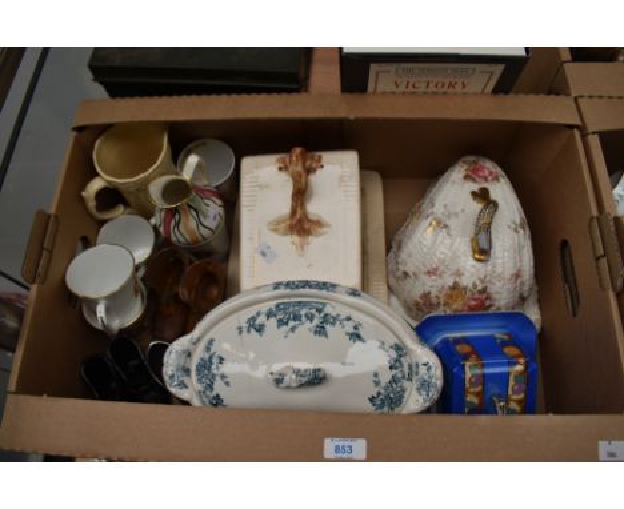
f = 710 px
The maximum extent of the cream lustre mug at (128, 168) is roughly 13.9cm.
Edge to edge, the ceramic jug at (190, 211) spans 11.5cm.
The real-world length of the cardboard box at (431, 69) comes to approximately 21.0cm.
